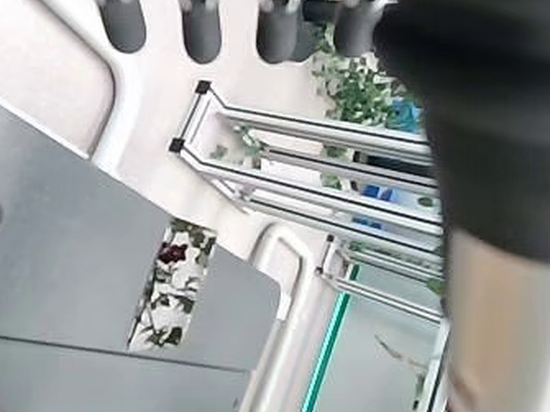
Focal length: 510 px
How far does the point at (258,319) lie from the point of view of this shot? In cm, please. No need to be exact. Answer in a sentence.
The point at (258,319) has a depth from the camera of 79 cm.
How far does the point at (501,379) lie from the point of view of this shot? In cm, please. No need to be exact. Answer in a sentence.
The point at (501,379) has a depth from the camera of 8 cm.
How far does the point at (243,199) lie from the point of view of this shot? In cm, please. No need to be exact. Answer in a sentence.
The point at (243,199) has a depth from the camera of 136 cm.
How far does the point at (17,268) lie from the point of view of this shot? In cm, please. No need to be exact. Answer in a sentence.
The point at (17,268) has a depth from the camera of 36 cm.
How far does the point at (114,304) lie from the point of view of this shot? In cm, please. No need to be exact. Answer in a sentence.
The point at (114,304) has a depth from the camera of 47 cm.
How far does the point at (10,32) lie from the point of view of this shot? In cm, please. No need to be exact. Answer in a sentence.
The point at (10,32) has a depth from the camera of 72 cm.
